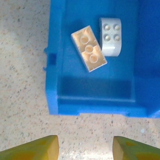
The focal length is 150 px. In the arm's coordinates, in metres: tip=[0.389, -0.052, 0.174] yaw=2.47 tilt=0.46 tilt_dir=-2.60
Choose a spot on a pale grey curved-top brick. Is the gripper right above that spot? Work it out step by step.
Pale grey curved-top brick: pixel (110, 36)
Going straight down, the gripper lands at: (72, 112)
Gap right in the picture: about 0.062 m
Gap up in the picture: about 0.113 m
Picture right, in the arm's axes = (cos(yaw), sin(yaw)) = (cos(2.47), sin(2.47)) = (-0.783, 0.622)
Picture up, in the arm's axes = (-sin(yaw), cos(yaw)) = (-0.622, -0.783)
Move = gap right * picture right + gap up * picture up = 0.062 * (-0.783, 0.622) + 0.113 * (-0.622, -0.783) = (-0.119, -0.050) m
Target = tip + move = (0.389, -0.052) + (-0.119, -0.050) = (0.270, -0.102) m
Distance to move = sqrt((-0.119)^2 + (-0.050)^2) = 0.129 m
Lined up (within 0.02 m)? 0.129 >= 0.02, so no
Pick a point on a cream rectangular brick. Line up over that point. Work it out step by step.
Cream rectangular brick: pixel (89, 49)
Going straight down, the gripper lands at: (72, 112)
Gap right in the picture: about 0.028 m
Gap up in the picture: about 0.093 m
Picture right, in the arm's axes = (cos(yaw), sin(yaw)) = (cos(2.47), sin(2.47)) = (-0.783, 0.622)
Picture up, in the arm's axes = (-sin(yaw), cos(yaw)) = (-0.622, -0.783)
Move = gap right * picture right + gap up * picture up = 0.028 * (-0.783, 0.622) + 0.093 * (-0.622, -0.783) = (-0.080, -0.055) m
Target = tip + move = (0.389, -0.052) + (-0.080, -0.055) = (0.309, -0.107) m
Distance to move = sqrt((-0.080)^2 + (-0.055)^2) = 0.097 m
Lined up to begin with (within 0.02 m)? 0.097 >= 0.02, so no
